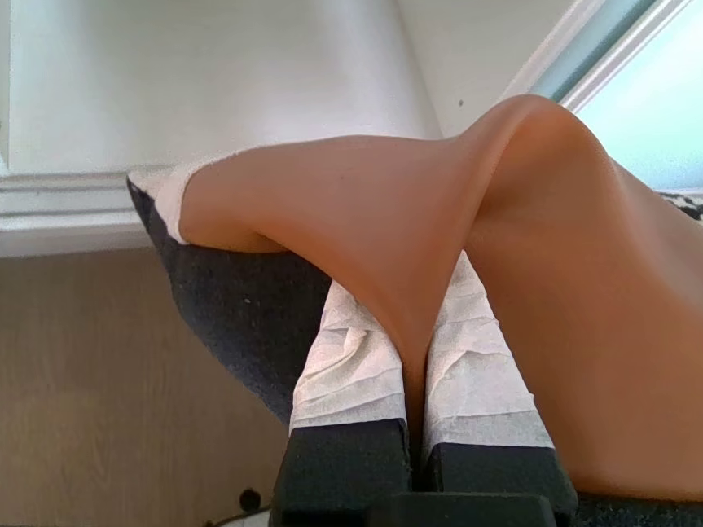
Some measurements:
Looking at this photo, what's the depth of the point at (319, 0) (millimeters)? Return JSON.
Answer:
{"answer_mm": 1102}
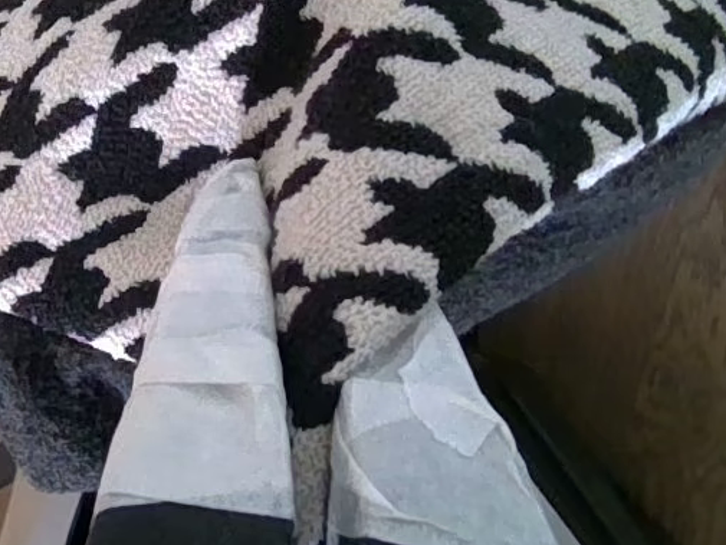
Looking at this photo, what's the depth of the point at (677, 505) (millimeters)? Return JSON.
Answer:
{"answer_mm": 699}
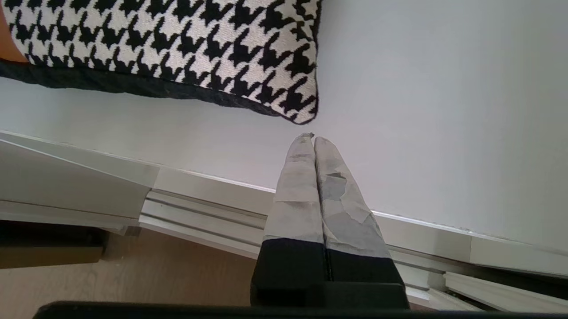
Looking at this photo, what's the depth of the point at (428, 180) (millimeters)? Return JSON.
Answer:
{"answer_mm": 196}
